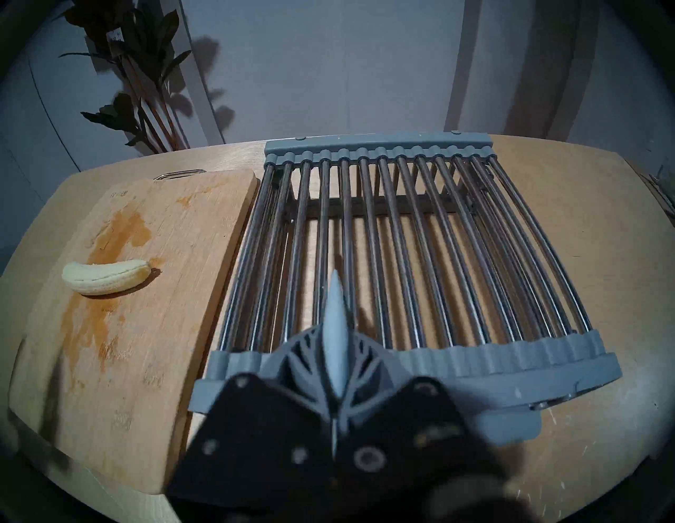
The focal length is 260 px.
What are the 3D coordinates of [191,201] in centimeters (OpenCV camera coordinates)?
(-17.9, -7.6, 30.9)

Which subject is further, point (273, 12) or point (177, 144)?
point (177, 144)

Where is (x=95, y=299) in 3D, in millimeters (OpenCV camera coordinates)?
(-247, 39, 227)

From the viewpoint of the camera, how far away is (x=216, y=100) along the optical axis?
134.9cm

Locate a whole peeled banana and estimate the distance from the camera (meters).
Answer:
[106, 277], 0.212 meters

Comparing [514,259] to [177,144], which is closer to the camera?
[514,259]

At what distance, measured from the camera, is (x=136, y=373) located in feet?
0.599

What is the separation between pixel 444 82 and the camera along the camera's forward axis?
3.653ft

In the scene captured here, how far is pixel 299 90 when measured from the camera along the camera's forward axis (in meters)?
1.328

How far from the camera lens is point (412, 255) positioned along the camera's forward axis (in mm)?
252

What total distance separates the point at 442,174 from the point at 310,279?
0.480 ft

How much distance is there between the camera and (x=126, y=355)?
19.1cm

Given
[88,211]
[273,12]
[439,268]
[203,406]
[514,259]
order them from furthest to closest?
[273,12]
[88,211]
[439,268]
[514,259]
[203,406]

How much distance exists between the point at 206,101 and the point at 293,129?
1.705 feet

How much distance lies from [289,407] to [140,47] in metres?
1.510

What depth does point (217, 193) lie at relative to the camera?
12.38 inches

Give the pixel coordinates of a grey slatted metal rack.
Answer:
(402,237)

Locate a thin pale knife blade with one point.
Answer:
(334,300)

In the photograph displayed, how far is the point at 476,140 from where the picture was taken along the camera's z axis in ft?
0.723

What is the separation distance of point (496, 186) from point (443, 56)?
1.267 meters

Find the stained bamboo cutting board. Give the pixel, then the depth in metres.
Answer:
(164, 292), 0.228 metres
